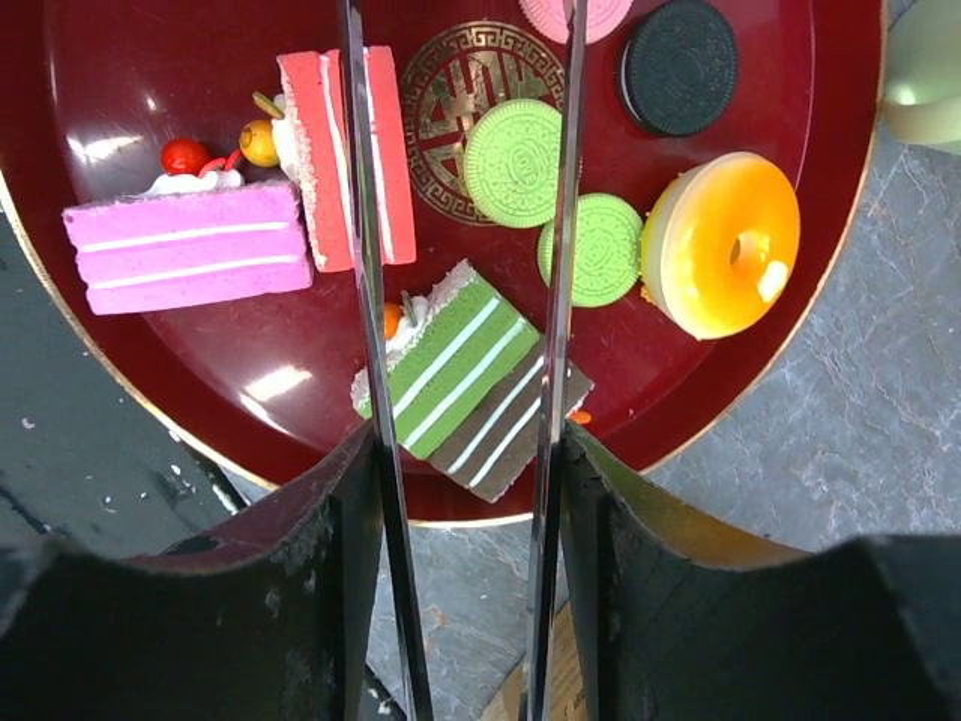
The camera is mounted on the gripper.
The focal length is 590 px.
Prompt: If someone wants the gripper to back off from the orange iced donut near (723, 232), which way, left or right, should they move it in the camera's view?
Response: left

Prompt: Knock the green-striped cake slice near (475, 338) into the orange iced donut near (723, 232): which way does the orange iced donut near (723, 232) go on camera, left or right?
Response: right

